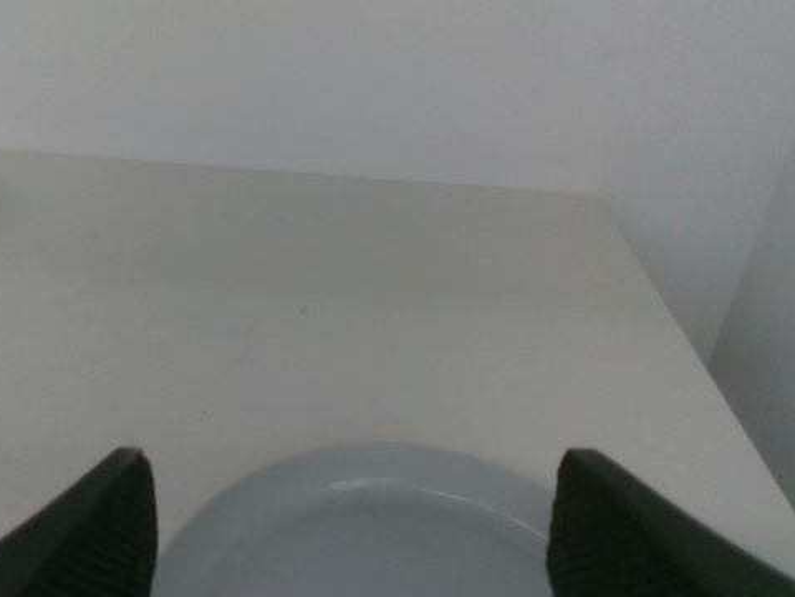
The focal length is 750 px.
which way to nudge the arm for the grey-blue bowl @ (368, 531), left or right right
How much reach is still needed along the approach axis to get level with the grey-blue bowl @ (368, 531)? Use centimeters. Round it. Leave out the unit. 15
